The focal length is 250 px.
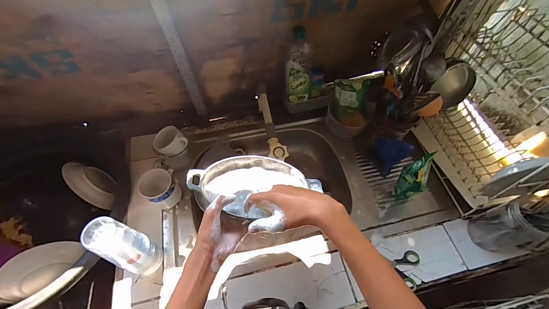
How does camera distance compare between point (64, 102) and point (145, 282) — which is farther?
point (64, 102)

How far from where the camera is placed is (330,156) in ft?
2.72

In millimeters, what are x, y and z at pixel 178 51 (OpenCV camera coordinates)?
(-233, -249, 616)

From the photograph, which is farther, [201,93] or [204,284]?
[201,93]

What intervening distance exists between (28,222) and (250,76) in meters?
0.70

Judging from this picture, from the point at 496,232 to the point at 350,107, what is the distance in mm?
490

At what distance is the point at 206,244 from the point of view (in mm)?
422

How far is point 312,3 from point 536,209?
693mm

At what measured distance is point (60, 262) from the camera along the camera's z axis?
0.65m

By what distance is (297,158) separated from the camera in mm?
947

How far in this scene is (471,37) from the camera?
0.69 m

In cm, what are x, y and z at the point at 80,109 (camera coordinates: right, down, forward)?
(-60.0, -13.9, 78.4)

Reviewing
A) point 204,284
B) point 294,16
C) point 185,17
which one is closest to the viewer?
point 204,284

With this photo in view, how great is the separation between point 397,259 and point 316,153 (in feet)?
1.31

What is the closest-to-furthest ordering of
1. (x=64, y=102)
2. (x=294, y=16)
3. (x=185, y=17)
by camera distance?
(x=185, y=17) < (x=294, y=16) < (x=64, y=102)

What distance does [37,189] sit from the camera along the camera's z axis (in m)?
0.68

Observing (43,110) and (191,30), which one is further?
(43,110)

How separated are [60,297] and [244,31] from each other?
35.67 inches

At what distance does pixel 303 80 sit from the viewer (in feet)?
2.50

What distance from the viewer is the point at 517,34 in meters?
0.64

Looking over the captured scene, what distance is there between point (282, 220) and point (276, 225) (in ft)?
0.04

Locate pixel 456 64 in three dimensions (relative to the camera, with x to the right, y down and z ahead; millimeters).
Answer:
(494, -243, 690)

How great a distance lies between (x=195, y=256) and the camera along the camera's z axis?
0.42m
